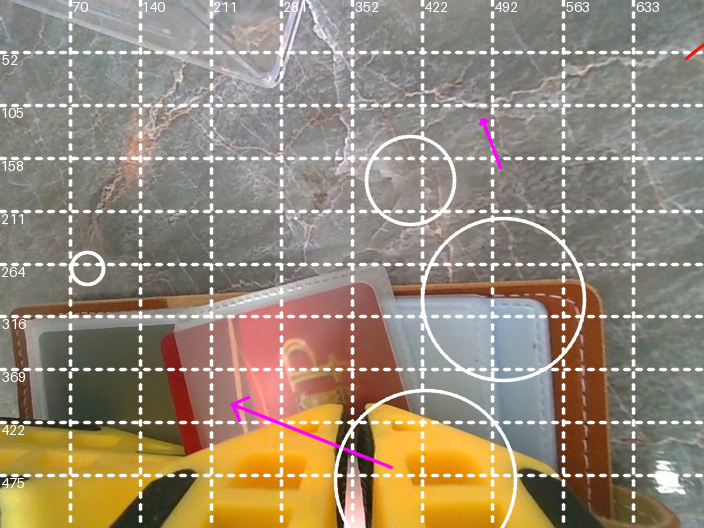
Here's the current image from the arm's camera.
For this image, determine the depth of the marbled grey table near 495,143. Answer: 8.4 cm.
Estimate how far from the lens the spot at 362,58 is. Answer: 9.1 cm.
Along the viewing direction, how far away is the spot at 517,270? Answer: 8.5 cm.
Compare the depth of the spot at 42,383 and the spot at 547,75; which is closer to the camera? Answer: The spot at 547,75.
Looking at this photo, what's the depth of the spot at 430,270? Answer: 9.2 cm.
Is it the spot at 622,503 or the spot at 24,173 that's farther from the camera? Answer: The spot at 24,173.
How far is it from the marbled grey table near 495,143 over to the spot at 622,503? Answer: 7.4 cm.
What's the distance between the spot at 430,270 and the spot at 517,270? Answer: 1.7 cm.
